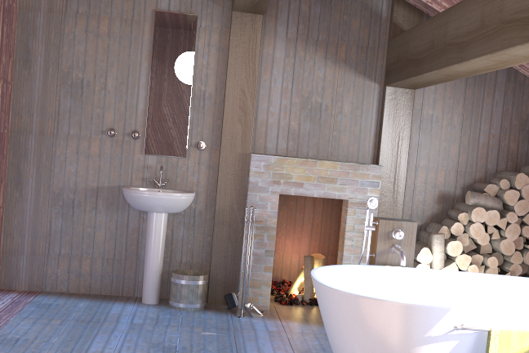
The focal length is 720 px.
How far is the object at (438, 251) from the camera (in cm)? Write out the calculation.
Edge pixels: (436, 234), (439, 269)
Physical size ≈ 29.9 cm
Size in the image = √((439 - 436)² + (269 - 234)²) = 35 px
Depth = focal length × physical size / size in the image = 720 × 29.9 / 35 = 615.1 cm
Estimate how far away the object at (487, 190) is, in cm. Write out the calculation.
Edge pixels: (473, 183), (497, 191)
Physical size ≈ 22.1 cm
Size in the image = √((497 - 473)² + (191 - 183)²) = 25 px
Depth = focal length × physical size / size in the image = 720 × 22.1 / 25 = 636.5 cm
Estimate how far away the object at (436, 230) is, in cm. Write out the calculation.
Edge pixels: (427, 225), (450, 234)
Physical size ≈ 21.3 cm
Size in the image = √((450 - 427)² + (234 - 225)²) = 25 px
Depth = focal length × physical size / size in the image = 720 × 21.3 / 25 = 613.4 cm
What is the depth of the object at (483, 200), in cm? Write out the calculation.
Edge pixels: (465, 195), (502, 206)
Physical size ≈ 32.6 cm
Size in the image = √((502 - 465)² + (206 - 195)²) = 39 px
Depth = focal length × physical size / size in the image = 720 × 32.6 / 39 = 601.8 cm
